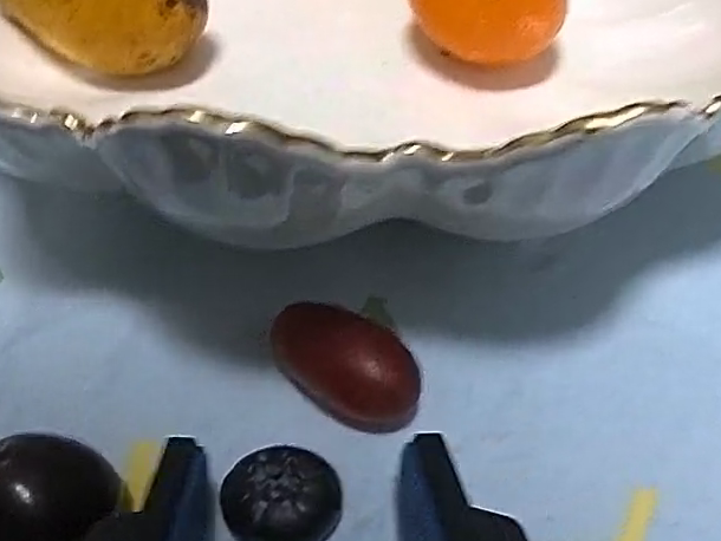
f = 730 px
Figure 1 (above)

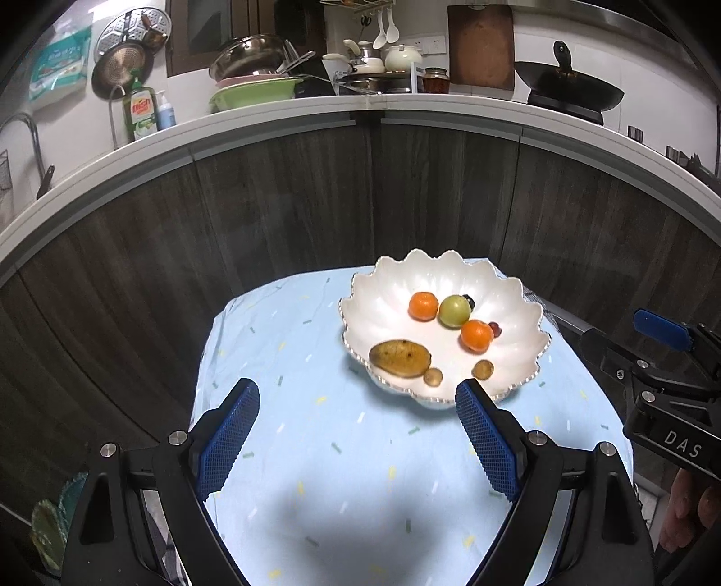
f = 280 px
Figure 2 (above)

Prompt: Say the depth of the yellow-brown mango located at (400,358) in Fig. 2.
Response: 30.9cm

